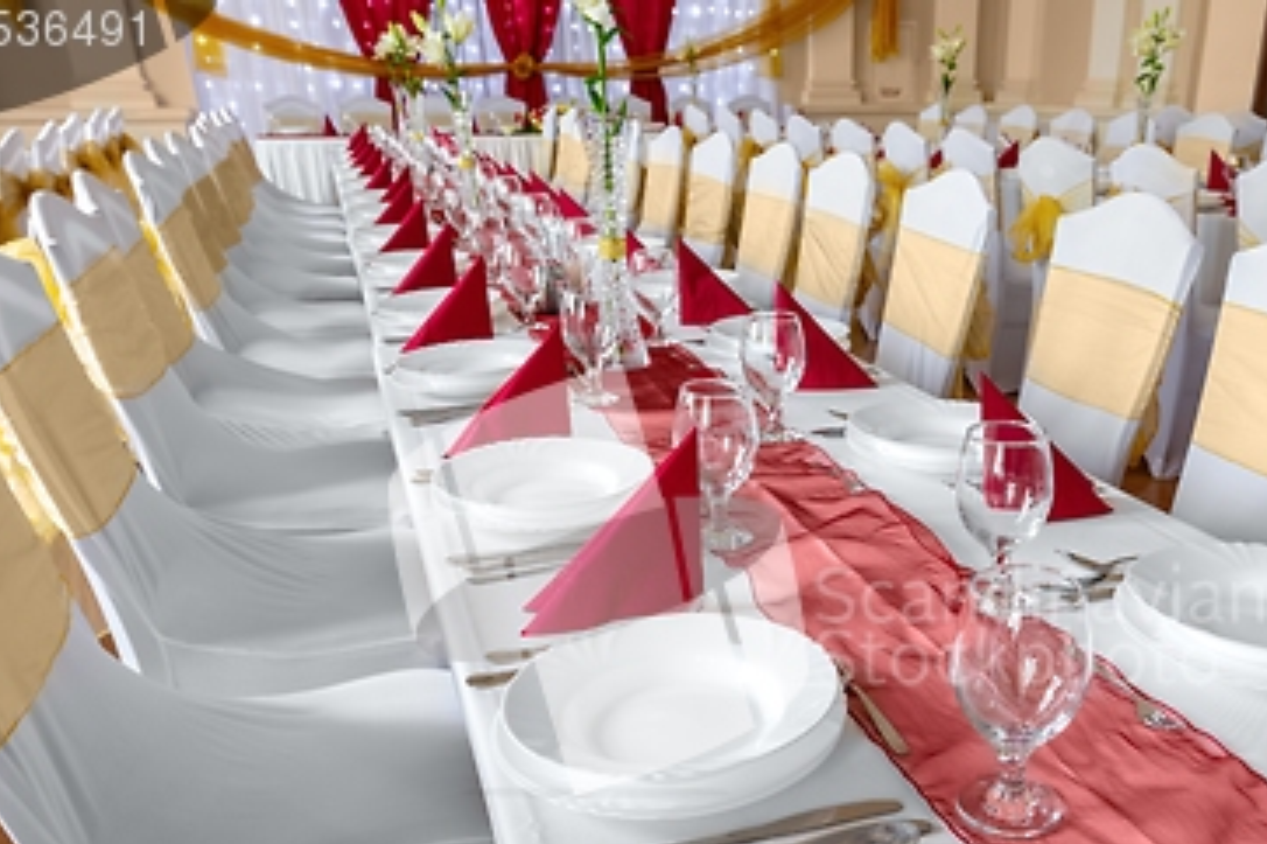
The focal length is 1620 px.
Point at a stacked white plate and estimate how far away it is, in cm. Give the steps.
Location: (670, 716)
Opposite edges: (495, 737), (841, 698)
Apparent size = sqrt((841 - 495)^2 + (737 - 698)^2) = 348 px
Real size: about 24.2 cm
Depth = focal length * real size / apparent size = 1620 * 24.2 / 348 = 112.7 cm
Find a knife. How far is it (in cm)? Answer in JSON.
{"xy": [719, 842], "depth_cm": 101.4}
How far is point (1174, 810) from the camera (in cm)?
105.7
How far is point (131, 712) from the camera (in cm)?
148.5
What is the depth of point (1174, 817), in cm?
105.0
